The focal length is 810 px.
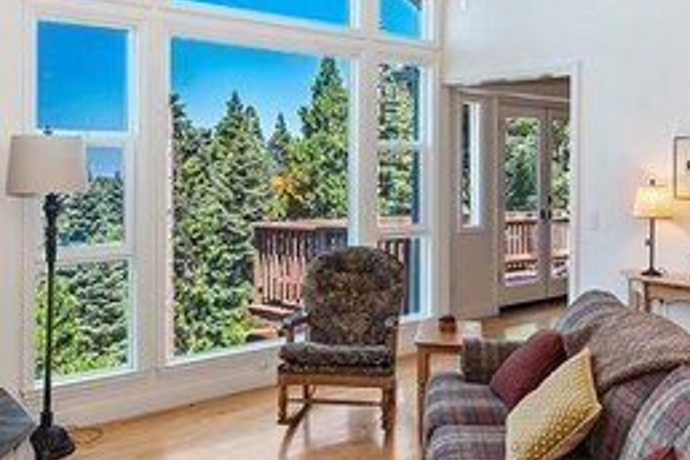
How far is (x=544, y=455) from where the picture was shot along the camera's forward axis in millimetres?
2727

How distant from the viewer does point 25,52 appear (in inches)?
180

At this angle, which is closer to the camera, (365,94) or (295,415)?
(295,415)

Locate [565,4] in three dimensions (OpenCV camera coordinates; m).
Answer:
(1.61, -1.64, 5.65)

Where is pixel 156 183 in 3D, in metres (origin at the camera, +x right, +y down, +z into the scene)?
(-1.17, -0.31, 5.13)

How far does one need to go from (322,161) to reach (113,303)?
6.12 feet

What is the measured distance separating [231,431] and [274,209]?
5.50 ft

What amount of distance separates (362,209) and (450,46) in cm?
163

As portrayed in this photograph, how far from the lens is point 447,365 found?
20.4 ft

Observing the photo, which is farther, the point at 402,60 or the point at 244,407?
the point at 402,60

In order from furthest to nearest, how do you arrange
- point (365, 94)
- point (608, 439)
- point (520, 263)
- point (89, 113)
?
point (520, 263), point (365, 94), point (89, 113), point (608, 439)

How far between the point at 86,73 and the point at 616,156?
3458 mm

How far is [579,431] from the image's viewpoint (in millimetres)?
2722

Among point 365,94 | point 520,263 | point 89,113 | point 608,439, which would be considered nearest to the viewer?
point 608,439

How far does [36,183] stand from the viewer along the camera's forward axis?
4216 mm

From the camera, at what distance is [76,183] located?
4298mm

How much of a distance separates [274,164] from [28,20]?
1.94 m

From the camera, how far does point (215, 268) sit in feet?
18.4

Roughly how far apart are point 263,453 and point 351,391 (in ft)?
3.98

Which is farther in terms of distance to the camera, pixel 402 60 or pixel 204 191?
pixel 402 60

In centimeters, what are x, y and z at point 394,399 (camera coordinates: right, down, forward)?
(30, 96, 477)

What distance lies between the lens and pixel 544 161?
8300 millimetres

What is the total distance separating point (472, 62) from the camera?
6498 mm
